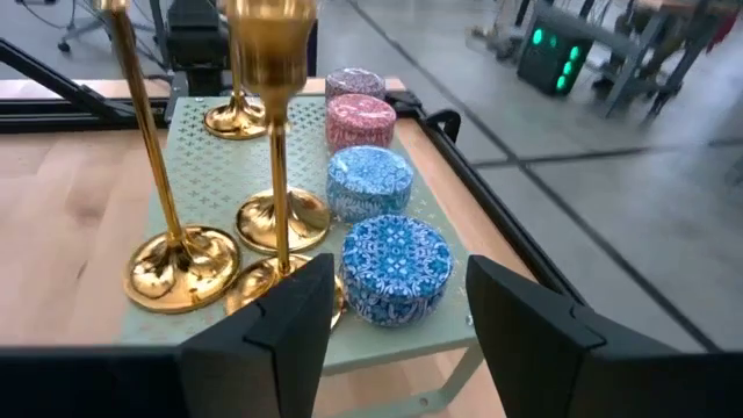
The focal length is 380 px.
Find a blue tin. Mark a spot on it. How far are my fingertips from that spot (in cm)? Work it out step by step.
Where the fingertips would meet: pixel (406, 270), depth ~ 10.9 cm
Blue tin: pixel (396, 262), depth ~ 20.2 cm
Forward = object depth - fingertip depth = 20.2 - 10.9 = 9.3 cm
Right of the fingertips ~ 0.4 cm
Down from the fingertips ~ 1.2 cm
Straight-line distance = sqrt(forward**2 + right**2 + down**2) = sqrt(9.3**2 + 0.4**2 + 1.2**2) = 9.4 cm
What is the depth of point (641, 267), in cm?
171.7
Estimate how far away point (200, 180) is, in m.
0.294
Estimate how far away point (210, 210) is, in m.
0.270
